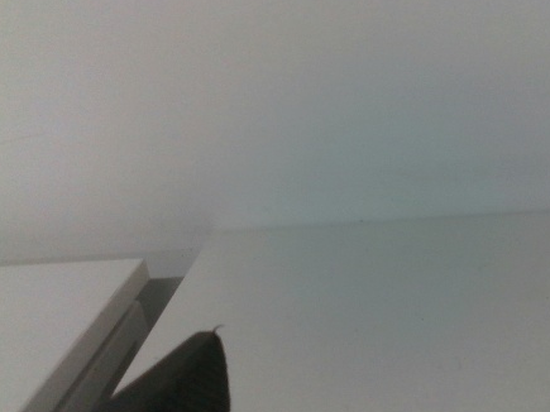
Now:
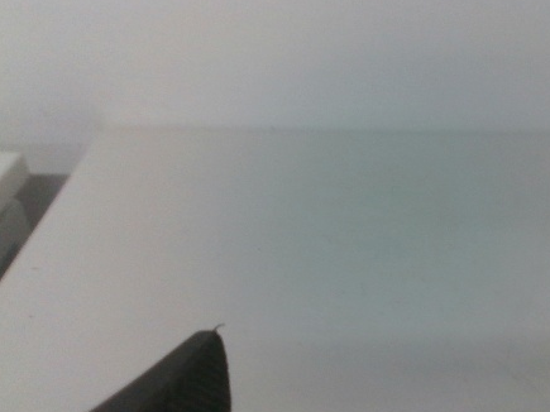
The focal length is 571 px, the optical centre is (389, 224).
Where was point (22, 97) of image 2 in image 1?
[145, 210]
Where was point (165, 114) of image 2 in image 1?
[266, 217]
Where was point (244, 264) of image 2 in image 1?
[344, 352]
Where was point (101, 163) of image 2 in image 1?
[212, 264]
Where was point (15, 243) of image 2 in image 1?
[137, 341]
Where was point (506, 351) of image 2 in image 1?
out of view
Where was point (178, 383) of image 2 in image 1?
on the gripper
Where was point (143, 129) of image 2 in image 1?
[247, 232]
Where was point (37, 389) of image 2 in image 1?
out of view
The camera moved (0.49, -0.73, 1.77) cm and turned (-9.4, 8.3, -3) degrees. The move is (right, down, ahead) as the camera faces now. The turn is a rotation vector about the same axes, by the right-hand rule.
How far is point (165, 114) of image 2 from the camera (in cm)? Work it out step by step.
Match in image 1: (266, 217)
Lens distortion: small
With the camera's turn undone = (266, 217) rotated by (9.4, -8.3, 3) degrees = (176, 111)
Disparity in x = 176 − 165 = 11 px
Pixels from centre = 176 − 389 = -213 px
Depth = (focal length × move right − pixels from centre × move ahead) / disparity = (571 × 0.49 − (-213) × 1.77) / 11 = (279.79 − (-377.01)) / 11 = 656.8 / 11 = 59.7 cm
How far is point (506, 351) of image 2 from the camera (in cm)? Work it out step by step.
Match in image 1: out of view, so can't triangulate
Estimated depth ≈ 36.1 cm
